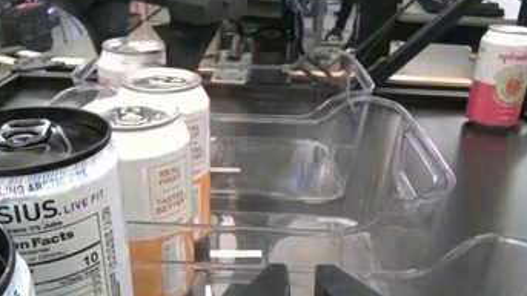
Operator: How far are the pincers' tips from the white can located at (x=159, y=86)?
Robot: 7.7 in
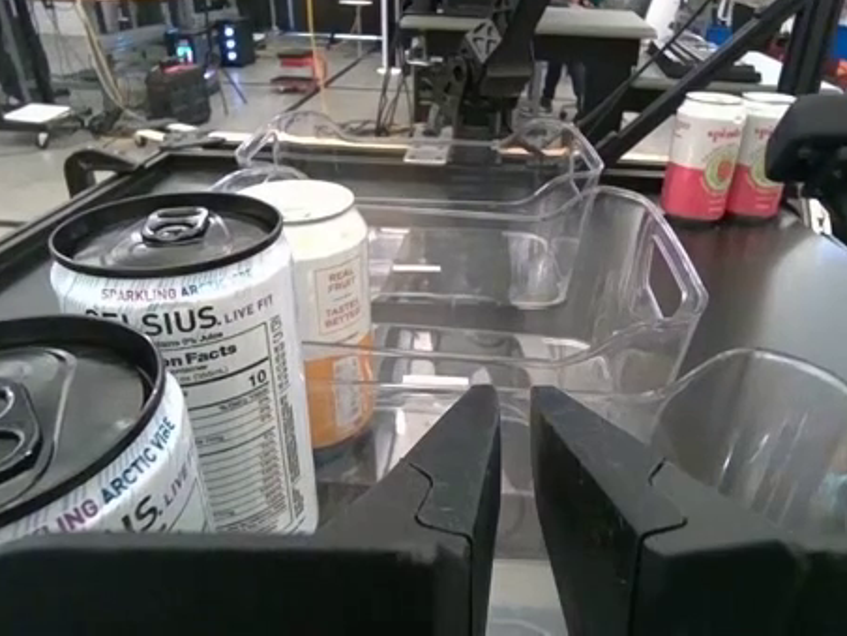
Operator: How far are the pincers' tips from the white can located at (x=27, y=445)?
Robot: 3.1 in
